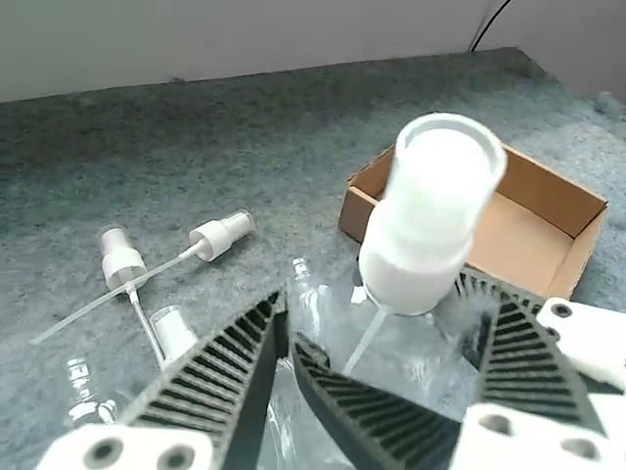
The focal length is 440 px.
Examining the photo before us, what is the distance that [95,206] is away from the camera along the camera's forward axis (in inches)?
11.99

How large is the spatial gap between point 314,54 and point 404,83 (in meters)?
0.109

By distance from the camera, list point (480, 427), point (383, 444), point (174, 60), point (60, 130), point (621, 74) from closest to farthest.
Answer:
point (480, 427), point (383, 444), point (60, 130), point (174, 60), point (621, 74)

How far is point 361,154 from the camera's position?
1.321ft

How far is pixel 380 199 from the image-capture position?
1.179 ft

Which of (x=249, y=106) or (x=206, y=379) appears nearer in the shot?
(x=206, y=379)

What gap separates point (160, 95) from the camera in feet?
1.330

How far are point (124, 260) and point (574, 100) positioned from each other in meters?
0.567

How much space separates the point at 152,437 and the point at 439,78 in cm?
54.4

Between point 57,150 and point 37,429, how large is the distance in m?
0.211

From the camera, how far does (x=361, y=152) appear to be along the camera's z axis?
405mm

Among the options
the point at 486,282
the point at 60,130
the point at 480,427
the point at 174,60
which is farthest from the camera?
the point at 174,60

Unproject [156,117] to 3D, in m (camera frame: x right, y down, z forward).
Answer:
(-0.134, -0.102, 0.383)

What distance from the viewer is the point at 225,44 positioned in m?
0.430

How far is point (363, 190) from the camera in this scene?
33.0cm

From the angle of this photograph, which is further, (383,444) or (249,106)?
(249,106)

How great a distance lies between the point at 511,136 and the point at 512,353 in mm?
435

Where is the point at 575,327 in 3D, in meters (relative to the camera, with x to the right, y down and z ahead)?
(0.066, 0.023, 0.112)

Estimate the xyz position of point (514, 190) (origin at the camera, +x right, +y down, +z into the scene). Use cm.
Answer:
(17.5, -3.9, 38.4)

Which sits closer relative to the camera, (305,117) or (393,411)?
(393,411)

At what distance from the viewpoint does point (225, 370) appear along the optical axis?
99mm

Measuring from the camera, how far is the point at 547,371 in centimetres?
8.2

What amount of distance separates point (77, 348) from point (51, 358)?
1.3cm
